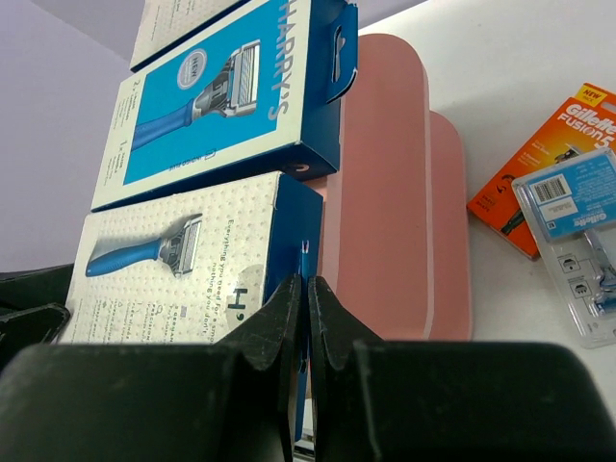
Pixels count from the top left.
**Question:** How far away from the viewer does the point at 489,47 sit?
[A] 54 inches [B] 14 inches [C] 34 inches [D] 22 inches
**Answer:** [D] 22 inches

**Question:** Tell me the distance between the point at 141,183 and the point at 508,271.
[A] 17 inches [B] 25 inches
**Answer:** [A] 17 inches

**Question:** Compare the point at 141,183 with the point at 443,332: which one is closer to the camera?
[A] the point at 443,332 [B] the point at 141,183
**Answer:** [B] the point at 141,183

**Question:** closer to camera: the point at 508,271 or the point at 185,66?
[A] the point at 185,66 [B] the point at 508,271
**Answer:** [A] the point at 185,66

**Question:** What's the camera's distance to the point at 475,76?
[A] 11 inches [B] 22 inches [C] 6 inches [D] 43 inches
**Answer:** [B] 22 inches

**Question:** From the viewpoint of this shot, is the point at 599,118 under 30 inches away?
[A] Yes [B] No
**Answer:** [A] Yes

